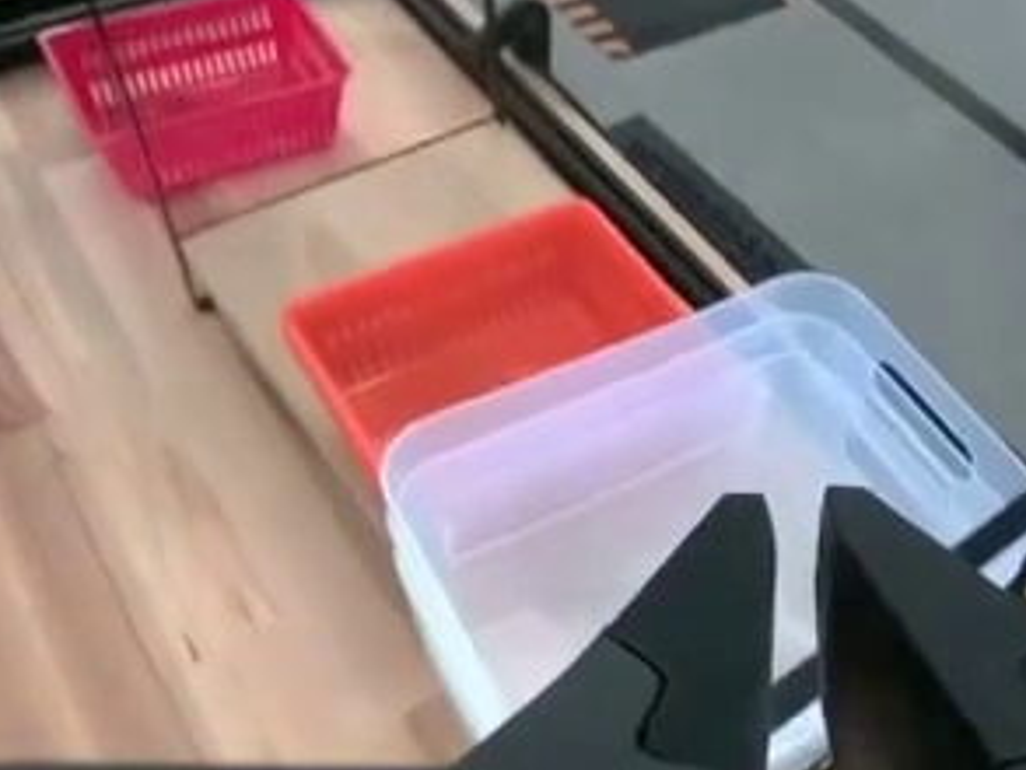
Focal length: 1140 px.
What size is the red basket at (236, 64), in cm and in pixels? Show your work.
Actual size ≈ 15.9 cm
Opposite edges: (79, 119), (339, 49)
Size in pixels = √((339 - 79)² + (119 - 49)²) = 269 px
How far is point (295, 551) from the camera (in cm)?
52.9
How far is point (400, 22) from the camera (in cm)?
81.4
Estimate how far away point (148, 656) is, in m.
0.488
